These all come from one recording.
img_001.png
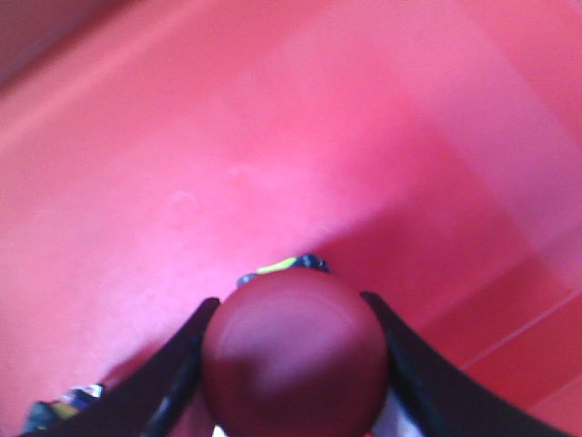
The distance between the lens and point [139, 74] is 205 millimeters.
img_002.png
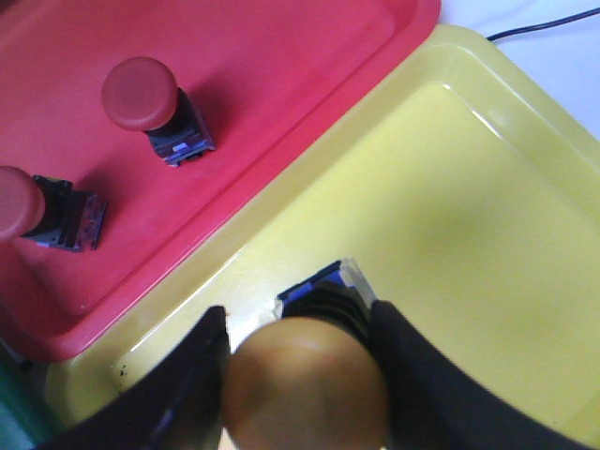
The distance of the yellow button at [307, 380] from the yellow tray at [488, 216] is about 231 millimeters.
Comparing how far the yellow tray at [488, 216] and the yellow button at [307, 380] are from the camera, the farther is the yellow tray.
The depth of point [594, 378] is 268 millimeters.
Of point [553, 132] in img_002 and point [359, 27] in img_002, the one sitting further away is point [359, 27] in img_002.
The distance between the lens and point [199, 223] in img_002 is 271 millimeters.
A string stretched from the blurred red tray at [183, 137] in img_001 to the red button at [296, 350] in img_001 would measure 134 millimeters.
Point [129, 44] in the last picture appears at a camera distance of 331 millimeters.
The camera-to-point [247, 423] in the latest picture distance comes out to 90 millimeters.
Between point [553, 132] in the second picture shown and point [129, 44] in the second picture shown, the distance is 284 millimeters.
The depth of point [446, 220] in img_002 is 288 millimeters.
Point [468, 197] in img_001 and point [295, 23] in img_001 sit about 101 millimeters from each other.
